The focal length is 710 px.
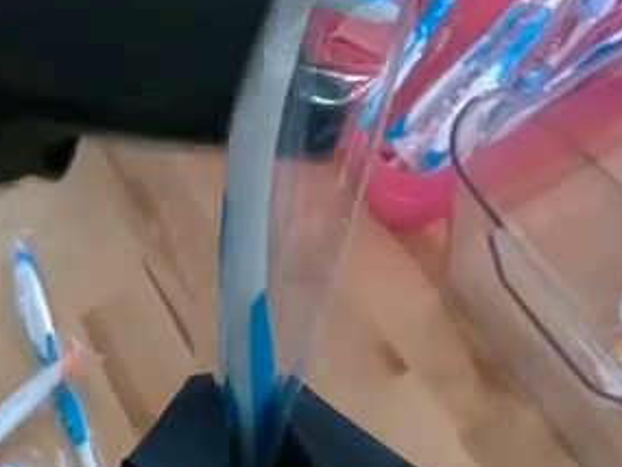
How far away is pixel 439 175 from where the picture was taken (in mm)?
340

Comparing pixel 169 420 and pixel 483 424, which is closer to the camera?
pixel 169 420

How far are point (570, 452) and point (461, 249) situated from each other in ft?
0.355

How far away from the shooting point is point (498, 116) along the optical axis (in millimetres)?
390

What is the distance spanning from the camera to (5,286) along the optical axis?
1.223 ft

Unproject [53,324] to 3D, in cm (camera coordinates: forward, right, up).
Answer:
(35.9, -13.6, -4.7)

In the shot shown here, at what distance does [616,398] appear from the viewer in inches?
10.16

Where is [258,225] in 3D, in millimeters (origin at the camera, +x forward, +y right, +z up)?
(92, -7, 1)

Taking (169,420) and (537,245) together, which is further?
(537,245)

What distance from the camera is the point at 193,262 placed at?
0.378 metres

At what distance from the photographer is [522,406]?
339mm

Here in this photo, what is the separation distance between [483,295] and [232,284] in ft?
0.953

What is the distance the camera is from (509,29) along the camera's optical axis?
41.5 centimetres

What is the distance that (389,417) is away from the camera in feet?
1.105

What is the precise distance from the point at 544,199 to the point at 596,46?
0.307 ft

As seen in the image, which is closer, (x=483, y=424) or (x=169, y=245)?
(x=483, y=424)

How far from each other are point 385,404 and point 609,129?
190mm
